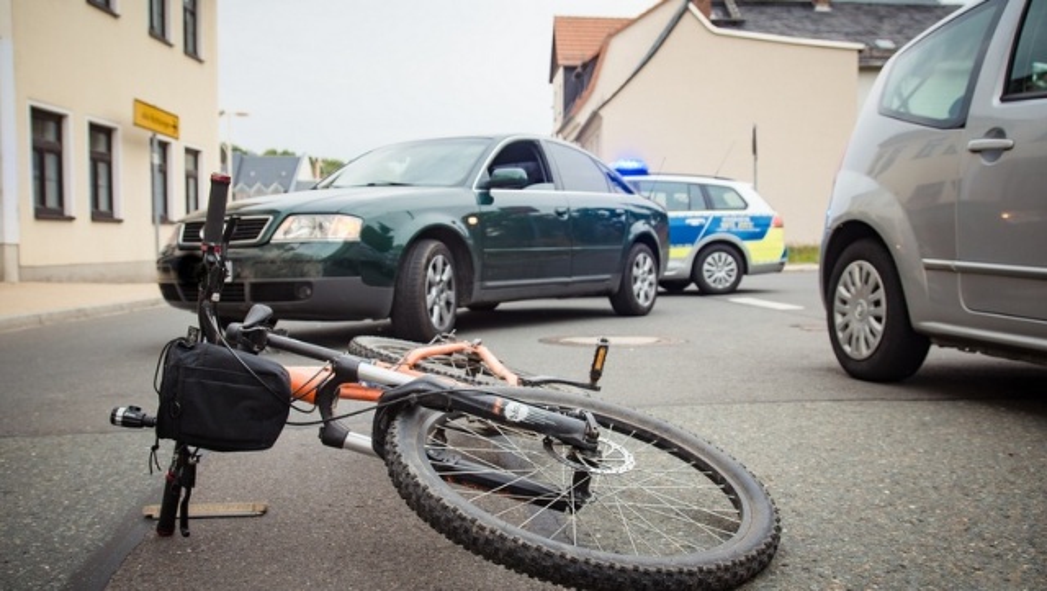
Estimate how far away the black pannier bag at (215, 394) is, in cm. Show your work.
Endpoints: (157, 392), (291, 392)
Actual size ≈ 32.9 cm
Size in pixels = 291 − 157 = 134 px
Focal length ≈ 970 px
Depth = focal length × actual size ÷ size in pixels = 970 × 32.9 ÷ 134 = 238.2 cm
